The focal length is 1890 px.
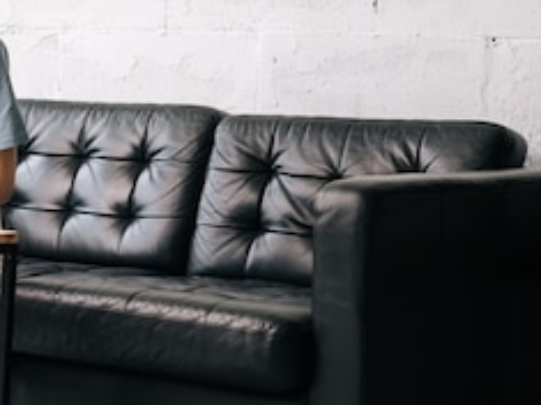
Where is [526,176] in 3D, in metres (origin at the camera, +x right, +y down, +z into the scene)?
(0.51, -0.05, 3.81)

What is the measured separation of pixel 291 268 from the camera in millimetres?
4015

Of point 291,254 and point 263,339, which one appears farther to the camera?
point 291,254

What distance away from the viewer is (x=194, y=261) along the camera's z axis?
4173 millimetres

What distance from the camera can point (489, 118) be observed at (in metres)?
4.26

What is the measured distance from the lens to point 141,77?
478cm

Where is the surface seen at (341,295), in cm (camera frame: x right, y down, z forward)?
(13, 16, 335)

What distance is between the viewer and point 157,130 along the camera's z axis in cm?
432

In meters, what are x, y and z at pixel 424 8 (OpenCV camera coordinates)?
(0.35, -0.44, 4.33)

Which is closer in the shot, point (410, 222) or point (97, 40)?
point (410, 222)

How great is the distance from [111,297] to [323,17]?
1.15 metres

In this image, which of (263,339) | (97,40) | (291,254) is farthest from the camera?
(97,40)

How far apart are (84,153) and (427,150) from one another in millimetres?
878

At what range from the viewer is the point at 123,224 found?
428 cm

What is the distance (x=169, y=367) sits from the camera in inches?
139

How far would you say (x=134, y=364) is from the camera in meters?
3.57

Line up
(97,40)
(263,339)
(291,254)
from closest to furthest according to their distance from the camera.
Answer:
(263,339), (291,254), (97,40)

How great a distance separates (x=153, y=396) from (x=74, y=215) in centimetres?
87

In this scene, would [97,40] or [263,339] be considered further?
[97,40]

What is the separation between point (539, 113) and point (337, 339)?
1.03 metres

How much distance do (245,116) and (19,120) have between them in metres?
0.76

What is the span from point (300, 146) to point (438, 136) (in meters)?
0.32

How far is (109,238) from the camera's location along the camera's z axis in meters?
4.27
